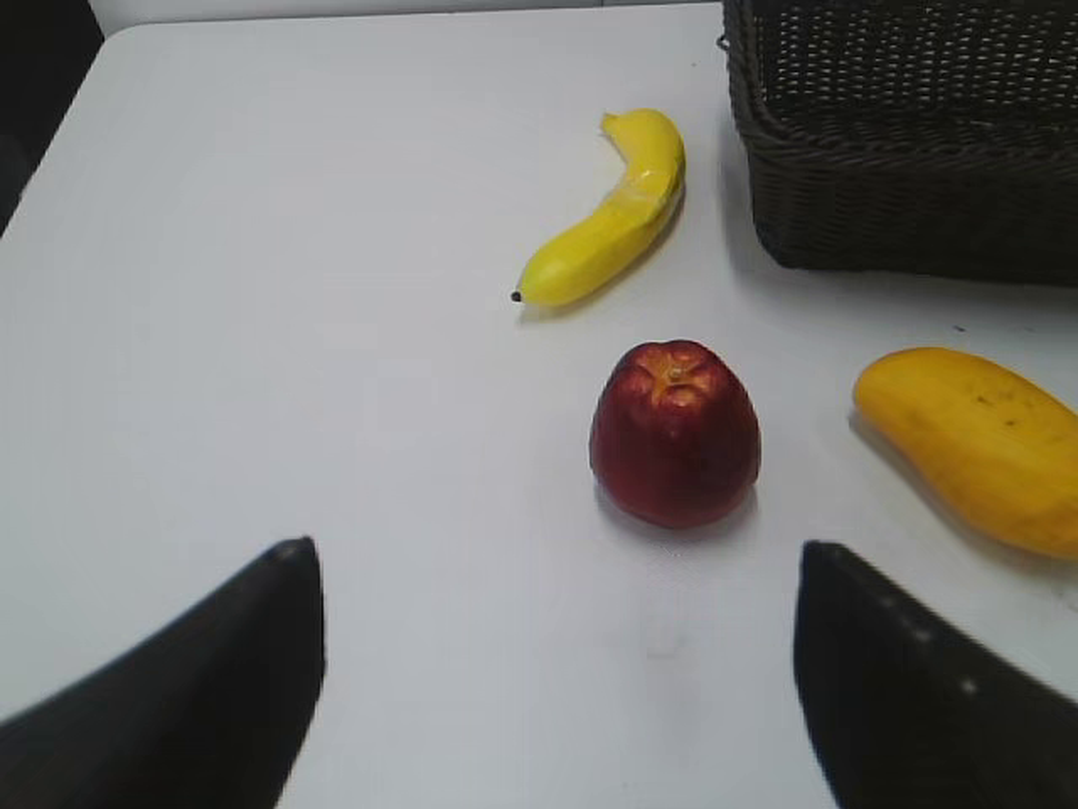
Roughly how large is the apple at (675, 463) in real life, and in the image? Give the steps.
Physical span ≈ 7.9 cm
Edge pixels: (675, 341), (675, 530)
Span in the image = 530 - 341 = 189 px
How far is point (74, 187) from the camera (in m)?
0.509
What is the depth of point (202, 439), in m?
0.398
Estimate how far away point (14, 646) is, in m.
0.333
